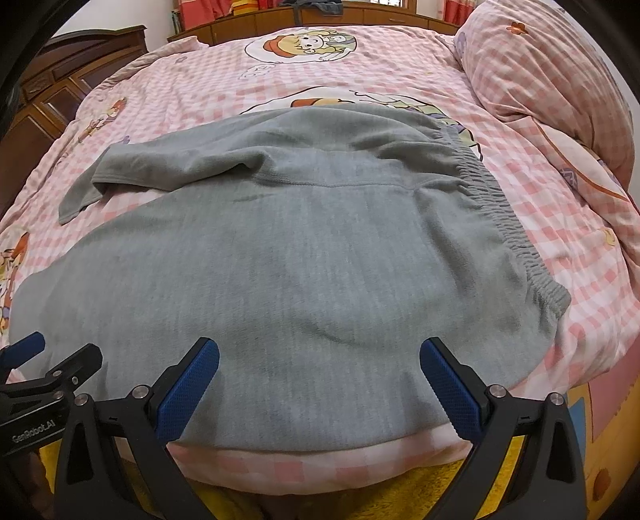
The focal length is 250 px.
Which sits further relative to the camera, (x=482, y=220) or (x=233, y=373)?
(x=482, y=220)

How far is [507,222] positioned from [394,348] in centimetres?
14.3

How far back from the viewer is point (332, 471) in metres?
0.10

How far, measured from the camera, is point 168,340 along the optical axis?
125mm

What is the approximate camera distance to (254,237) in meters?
0.17

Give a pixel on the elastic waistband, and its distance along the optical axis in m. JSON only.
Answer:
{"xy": [508, 211], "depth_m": 0.168}

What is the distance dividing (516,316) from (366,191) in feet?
0.48

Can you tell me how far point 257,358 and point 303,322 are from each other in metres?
0.03

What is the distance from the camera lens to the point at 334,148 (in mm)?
235

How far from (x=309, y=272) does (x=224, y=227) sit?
0.08m

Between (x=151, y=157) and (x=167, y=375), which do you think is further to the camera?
(x=151, y=157)

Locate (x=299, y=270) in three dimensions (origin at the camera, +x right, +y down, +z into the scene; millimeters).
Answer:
(-13, 7, 150)

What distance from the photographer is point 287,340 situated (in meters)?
0.12

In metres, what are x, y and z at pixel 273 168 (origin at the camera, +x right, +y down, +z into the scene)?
(-0.039, -0.078, 0.196)

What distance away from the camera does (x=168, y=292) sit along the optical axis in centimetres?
14.3

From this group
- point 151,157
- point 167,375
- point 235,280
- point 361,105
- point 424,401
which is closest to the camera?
point 167,375

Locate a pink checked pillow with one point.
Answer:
[551,76]

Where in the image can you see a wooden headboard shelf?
[320,15]

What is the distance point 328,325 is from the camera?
0.417 feet

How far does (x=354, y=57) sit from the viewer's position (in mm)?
524
